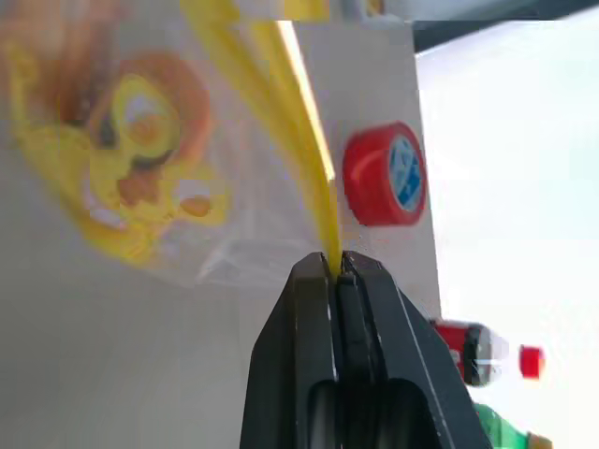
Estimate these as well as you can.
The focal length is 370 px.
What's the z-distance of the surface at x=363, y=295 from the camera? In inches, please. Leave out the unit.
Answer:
2.8
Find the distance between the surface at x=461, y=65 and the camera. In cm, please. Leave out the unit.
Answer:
76.2
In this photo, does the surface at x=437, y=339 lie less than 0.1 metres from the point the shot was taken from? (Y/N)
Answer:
Y
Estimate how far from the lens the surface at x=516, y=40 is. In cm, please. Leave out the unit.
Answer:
69.9
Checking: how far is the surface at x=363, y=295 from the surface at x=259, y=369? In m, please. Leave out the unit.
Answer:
0.024
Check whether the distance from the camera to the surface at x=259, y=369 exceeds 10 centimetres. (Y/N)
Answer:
N
